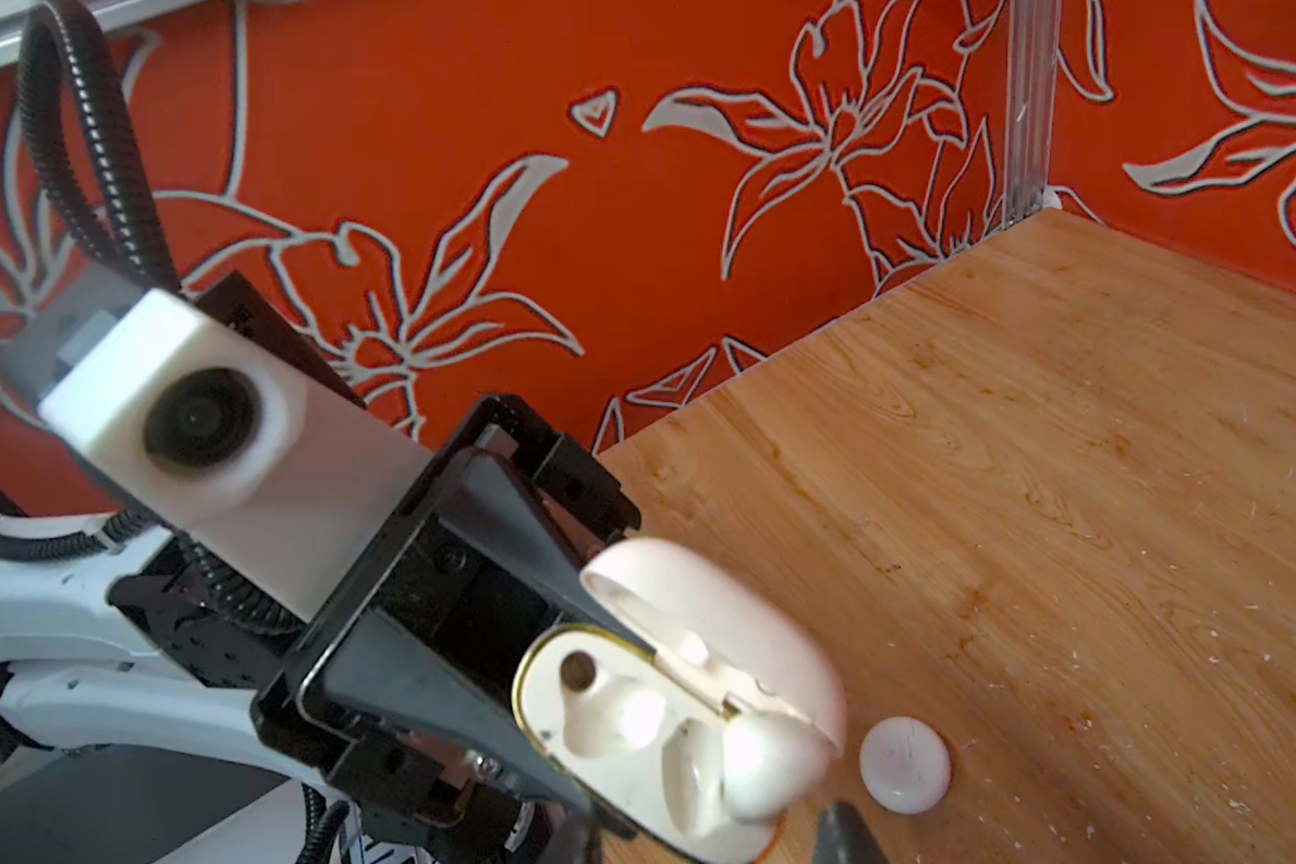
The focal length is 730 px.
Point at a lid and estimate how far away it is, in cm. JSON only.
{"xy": [731, 646], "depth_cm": 12.5}
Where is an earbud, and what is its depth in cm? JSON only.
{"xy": [774, 751], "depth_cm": 12.0}
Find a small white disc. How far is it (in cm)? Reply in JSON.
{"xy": [905, 764], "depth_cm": 40.7}
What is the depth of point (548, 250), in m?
0.649
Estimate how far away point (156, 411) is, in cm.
13.4
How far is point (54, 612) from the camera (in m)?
0.341
